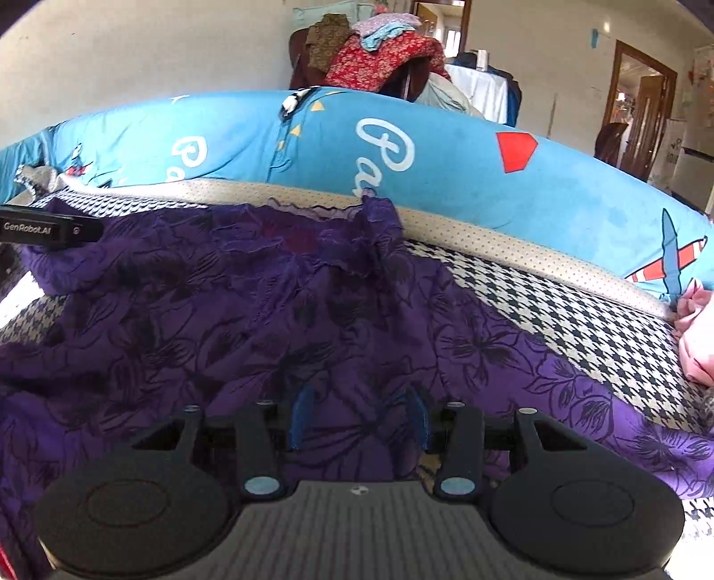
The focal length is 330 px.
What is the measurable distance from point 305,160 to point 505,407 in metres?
0.384

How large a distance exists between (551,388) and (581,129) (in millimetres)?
3906

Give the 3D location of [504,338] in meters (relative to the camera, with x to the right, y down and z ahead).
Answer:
(0.125, 0.024, 0.265)

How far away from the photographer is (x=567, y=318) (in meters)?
0.309

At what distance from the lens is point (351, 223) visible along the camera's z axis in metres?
0.354

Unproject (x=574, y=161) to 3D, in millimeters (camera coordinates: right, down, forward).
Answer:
(287, -197, 341)

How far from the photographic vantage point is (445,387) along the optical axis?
0.212 m

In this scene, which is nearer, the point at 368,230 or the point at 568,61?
the point at 368,230

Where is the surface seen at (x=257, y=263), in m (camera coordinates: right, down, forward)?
(-0.096, -0.044, 0.304)

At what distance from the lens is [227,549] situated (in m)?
0.038

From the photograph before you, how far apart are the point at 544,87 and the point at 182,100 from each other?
3774mm

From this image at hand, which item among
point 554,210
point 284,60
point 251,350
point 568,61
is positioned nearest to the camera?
point 251,350

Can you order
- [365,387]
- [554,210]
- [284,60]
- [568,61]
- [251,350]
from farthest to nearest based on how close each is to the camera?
1. [568,61]
2. [284,60]
3. [554,210]
4. [251,350]
5. [365,387]

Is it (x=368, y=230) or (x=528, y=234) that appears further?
(x=528, y=234)

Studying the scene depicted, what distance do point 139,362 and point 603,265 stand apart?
0.535 metres

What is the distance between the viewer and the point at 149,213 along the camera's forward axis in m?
0.321

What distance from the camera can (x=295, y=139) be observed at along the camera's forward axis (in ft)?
1.343

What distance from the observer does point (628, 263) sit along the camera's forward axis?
35.6 cm

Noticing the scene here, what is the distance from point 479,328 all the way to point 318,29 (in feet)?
4.564

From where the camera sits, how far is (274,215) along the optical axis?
1.224 feet

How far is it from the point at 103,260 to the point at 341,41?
4.270 feet

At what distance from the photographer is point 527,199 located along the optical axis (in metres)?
0.371

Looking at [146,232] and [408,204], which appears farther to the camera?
[408,204]
